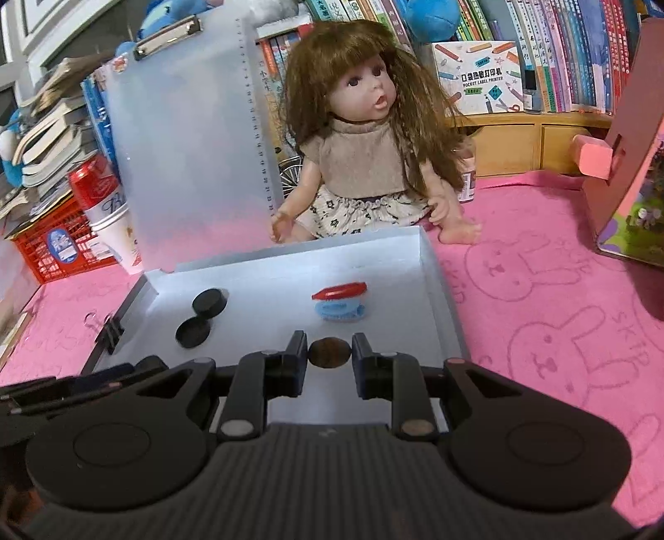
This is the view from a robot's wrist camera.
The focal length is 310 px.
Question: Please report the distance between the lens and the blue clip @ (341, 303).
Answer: 235 mm

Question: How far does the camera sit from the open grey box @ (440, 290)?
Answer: 202 mm

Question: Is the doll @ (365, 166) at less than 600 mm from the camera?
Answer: yes

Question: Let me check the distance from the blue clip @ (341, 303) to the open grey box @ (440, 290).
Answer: 75 mm

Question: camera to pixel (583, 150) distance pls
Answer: 201 mm

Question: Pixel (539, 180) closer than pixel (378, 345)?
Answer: no

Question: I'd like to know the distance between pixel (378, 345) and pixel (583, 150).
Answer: 261 mm

